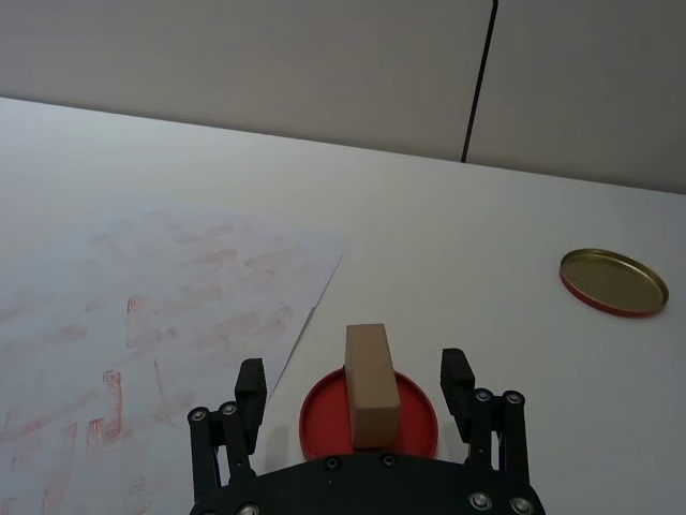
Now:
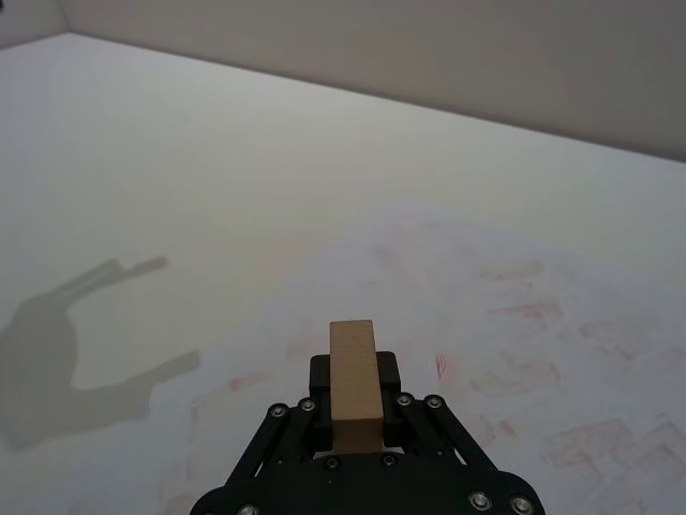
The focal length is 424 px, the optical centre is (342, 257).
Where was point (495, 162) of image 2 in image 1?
[230, 165]
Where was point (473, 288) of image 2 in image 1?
[186, 252]
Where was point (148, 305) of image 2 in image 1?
out of view
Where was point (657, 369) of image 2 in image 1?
[300, 282]
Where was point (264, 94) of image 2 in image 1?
[35, 127]
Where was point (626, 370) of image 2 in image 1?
[280, 286]
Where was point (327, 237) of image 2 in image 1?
[74, 234]
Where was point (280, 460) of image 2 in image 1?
on the gripper
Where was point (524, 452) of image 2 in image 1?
[196, 346]
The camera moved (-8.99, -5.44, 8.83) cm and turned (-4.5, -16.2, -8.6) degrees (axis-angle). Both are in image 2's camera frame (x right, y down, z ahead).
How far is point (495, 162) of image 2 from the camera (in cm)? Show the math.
In image 1: (230, 165)
Lens distortion: small
Without the rotation = (230, 165) rotated by (4.5, 16.2, 8.6) degrees = (368, 126)
Shift in x = 368 - 495 = -127 px
Pixels from centre = 368 - 342 = 26 px
Depth = (focal length × move right - pixels from centre × move ahead) / shift = (424 × (-8.99) - 26 × 8.83) / (-127) = (-3811.76 - 229.58) / (-127) = -4041.34 / (-127) = 31.8 cm
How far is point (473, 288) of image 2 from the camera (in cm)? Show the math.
In image 1: (186, 252)
Lens distortion: small
Without the rotation = (186, 252) rotated by (4.5, 16.2, 8.6) degrees = (316, 206)
Shift in x = 316 - 473 = -157 px
Pixels from centre = 316 - 342 = -26 px
Depth = (focal length × move right - pixels from centre × move ahead) / shift = (424 × (-8.99) - (-26) × 8.83) / (-157) = (-3811.76 - (-229.58)) / (-157) = -3582.18 / (-157) = 22.8 cm
